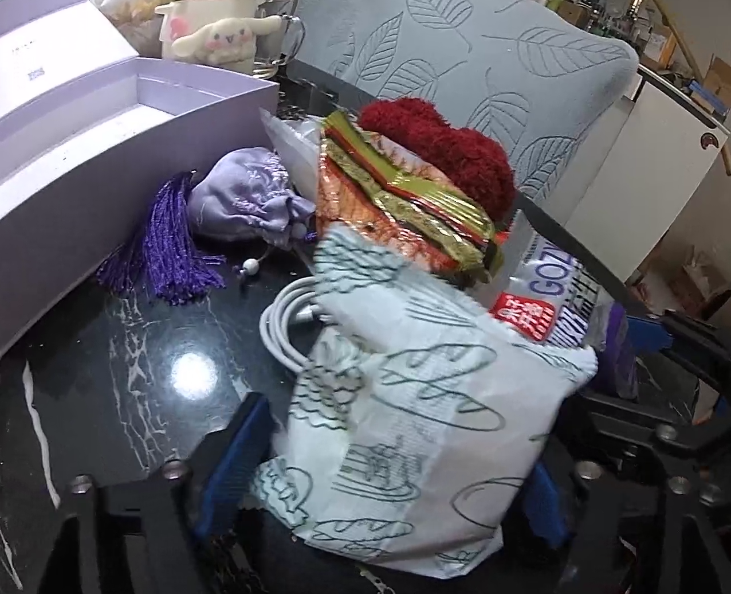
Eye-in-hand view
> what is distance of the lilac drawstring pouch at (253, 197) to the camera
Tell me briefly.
0.157m from the camera.
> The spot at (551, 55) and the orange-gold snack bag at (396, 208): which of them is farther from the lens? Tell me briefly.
It's the spot at (551, 55).
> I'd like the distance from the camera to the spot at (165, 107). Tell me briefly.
About 0.261m from the camera.
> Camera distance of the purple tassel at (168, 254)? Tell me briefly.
It's about 0.145m away.
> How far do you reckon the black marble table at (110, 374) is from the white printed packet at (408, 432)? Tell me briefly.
0.122m or so.
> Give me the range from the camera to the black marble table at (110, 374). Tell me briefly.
0.115m from the camera.
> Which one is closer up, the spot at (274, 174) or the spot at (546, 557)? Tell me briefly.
The spot at (546, 557), it seems.
